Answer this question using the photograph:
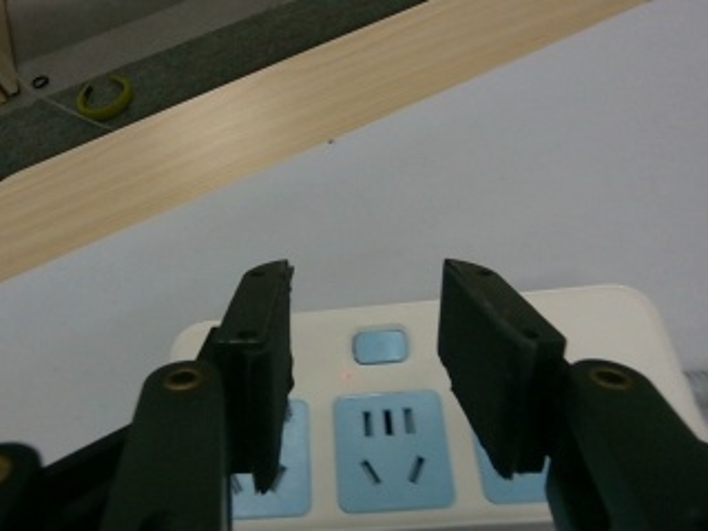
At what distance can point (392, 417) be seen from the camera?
0.15 m

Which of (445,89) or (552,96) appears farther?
(445,89)

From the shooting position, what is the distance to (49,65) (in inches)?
55.09

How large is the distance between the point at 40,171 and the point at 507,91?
27.7cm

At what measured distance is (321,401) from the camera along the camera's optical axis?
0.15 m

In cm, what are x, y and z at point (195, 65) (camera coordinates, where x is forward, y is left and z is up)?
(133.3, 44.9, 56.7)

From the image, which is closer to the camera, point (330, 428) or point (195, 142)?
point (330, 428)

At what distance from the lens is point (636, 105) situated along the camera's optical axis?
245 millimetres

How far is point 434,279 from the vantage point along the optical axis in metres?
0.21

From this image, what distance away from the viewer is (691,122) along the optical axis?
0.778 ft

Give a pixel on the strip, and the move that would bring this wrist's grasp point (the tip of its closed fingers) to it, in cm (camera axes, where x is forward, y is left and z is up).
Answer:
(620,332), offset (4.5, -8.3, -1.4)

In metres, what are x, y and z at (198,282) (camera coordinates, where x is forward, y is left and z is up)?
(0.214, 0.071, -0.008)

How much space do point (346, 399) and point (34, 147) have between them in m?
1.42

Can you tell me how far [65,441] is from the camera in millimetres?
183

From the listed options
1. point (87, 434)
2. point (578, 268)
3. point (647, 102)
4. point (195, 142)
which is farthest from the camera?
point (195, 142)

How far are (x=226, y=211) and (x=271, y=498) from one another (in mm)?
137

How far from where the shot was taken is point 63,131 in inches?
49.30

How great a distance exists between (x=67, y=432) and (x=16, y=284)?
8.3 cm
